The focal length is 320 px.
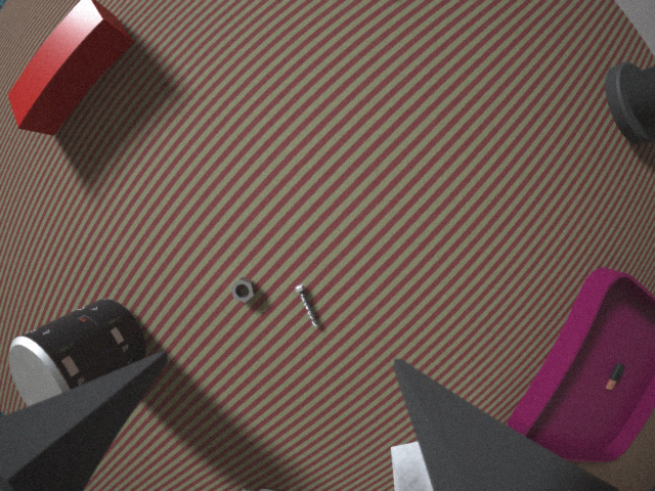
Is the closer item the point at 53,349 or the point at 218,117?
the point at 53,349

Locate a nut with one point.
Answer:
(238, 294)

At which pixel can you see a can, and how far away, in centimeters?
[75, 350], 15.9 centimeters

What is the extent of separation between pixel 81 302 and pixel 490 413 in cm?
41.3

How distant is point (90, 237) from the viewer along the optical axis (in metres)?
0.234

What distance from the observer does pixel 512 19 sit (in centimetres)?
20.5

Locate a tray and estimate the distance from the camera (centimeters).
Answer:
(583, 393), 24.6 centimeters

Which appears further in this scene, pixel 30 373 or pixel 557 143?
pixel 557 143

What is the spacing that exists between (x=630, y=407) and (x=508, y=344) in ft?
0.953

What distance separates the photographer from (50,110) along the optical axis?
19.4 cm

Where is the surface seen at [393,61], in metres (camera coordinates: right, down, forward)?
(0.051, -0.142, 0.214)

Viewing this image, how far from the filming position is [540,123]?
21.7 centimetres

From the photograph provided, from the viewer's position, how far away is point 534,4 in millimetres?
201

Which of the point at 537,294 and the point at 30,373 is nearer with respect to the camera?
the point at 30,373

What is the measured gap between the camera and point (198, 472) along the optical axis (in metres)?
0.265

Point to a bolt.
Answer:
(306, 304)

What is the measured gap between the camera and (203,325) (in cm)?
24.2

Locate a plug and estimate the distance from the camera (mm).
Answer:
(615, 375), 236 mm

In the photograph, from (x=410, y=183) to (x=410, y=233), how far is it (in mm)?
37

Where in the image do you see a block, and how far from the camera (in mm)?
(68,67), 173 mm

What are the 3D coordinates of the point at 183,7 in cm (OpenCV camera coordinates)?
(-12.8, -21.3, 20.8)

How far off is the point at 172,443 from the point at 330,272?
25.0cm

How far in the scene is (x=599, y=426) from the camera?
0.254m
